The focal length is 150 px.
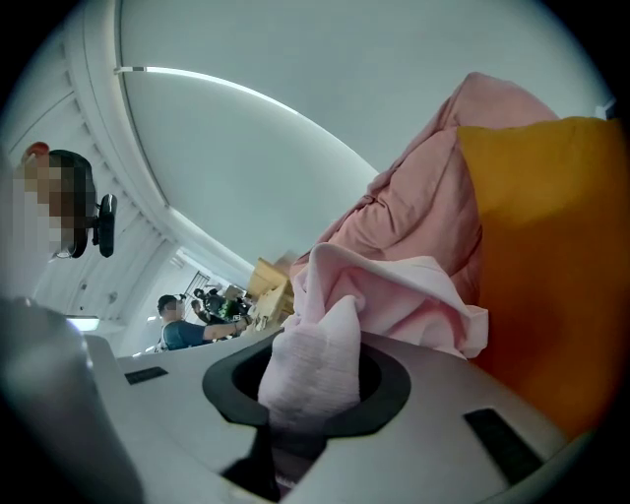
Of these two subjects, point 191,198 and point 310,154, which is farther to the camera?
point 191,198

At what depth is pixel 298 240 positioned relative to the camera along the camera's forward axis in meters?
1.04

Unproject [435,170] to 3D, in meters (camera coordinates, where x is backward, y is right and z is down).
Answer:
(-0.175, 0.186, -0.122)

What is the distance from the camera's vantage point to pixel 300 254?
3.829ft

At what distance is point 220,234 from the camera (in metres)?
1.43

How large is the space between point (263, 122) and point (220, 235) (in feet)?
4.37

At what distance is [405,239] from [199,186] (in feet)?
4.33

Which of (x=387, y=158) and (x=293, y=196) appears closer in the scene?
(x=387, y=158)

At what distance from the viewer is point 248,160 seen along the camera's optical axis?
0.64 m

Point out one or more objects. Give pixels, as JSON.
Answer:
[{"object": "orange seat", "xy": [551, 277]}]

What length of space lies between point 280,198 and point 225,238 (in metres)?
1.03

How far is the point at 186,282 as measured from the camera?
2990 mm

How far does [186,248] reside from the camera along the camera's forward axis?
2.03m

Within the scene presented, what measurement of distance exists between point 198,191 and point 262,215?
2.068 feet

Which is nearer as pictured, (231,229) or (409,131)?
(409,131)

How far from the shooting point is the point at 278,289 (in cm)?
117.6

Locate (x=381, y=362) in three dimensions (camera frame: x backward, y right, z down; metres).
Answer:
(-0.062, 0.034, 0.057)

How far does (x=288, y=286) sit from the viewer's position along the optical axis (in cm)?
109.4
